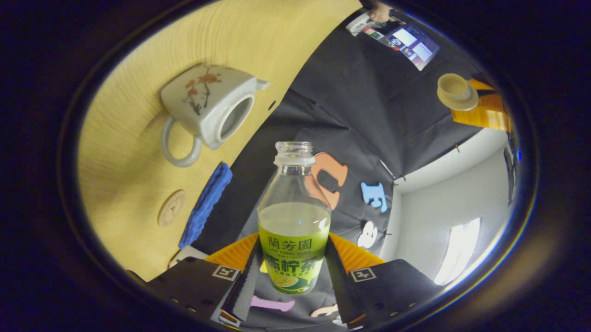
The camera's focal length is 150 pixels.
Input: Which one is closer to the lens, pixel (321, 242) or pixel (261, 139), in this image?
Output: pixel (321, 242)
Input: Which one is closer to the lens, pixel (216, 80) or pixel (360, 195), in this image?
Output: pixel (216, 80)
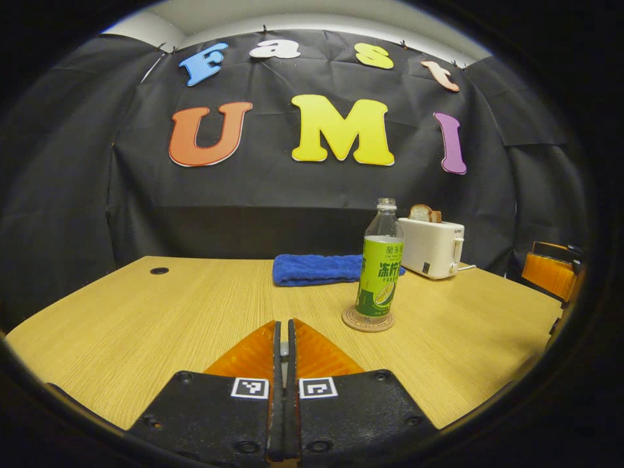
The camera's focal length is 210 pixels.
Input: Which one is closer to the lens, pixel (145, 296) or pixel (400, 150), in this image?
Output: pixel (145, 296)
Input: Which one is closer to the lens, pixel (195, 154) or pixel (212, 344), in this image?
Output: pixel (212, 344)
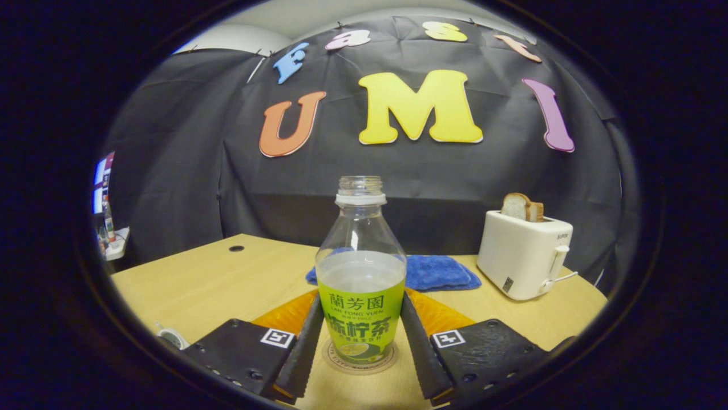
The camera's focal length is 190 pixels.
Input: Which one is closer to the lens, pixel (261, 303) or pixel (213, 254), in this image?
Output: pixel (261, 303)
Input: Which one is closer to the lens, pixel (326, 79) or pixel (346, 343), in this image?
Output: pixel (346, 343)
